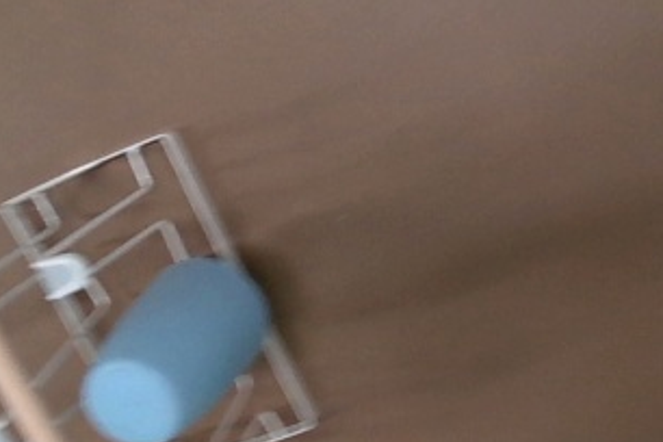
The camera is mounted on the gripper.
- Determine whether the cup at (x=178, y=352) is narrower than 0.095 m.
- Yes.
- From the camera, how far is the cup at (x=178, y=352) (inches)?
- About 18.2 in from the camera.
